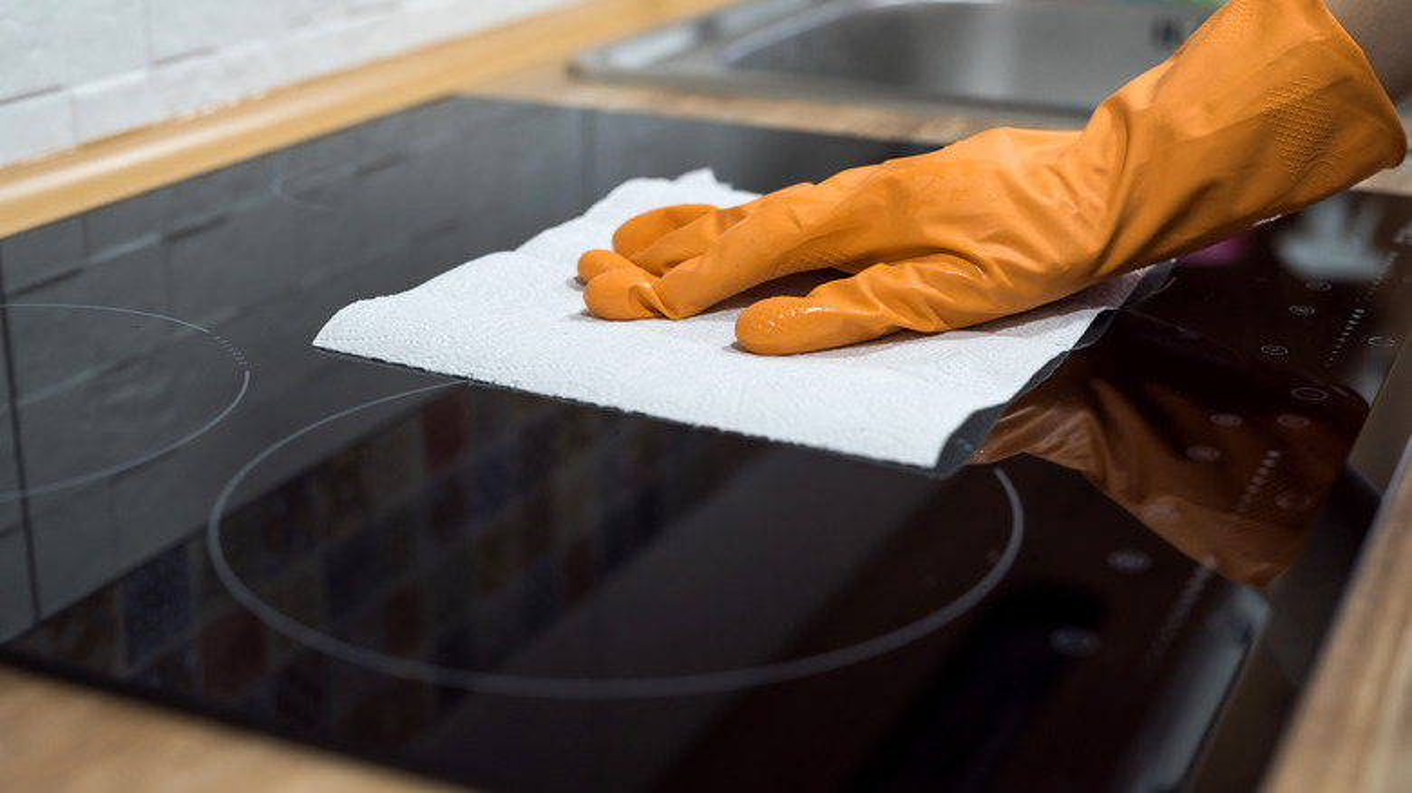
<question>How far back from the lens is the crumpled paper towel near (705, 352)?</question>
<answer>711 mm.</answer>
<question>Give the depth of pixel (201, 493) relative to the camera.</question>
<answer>About 643 mm.</answer>
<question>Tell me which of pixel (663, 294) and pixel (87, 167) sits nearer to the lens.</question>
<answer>Pixel (663, 294), I think.</answer>
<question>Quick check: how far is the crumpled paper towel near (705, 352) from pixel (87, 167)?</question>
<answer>roughly 337 mm</answer>
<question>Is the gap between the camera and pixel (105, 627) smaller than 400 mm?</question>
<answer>no</answer>
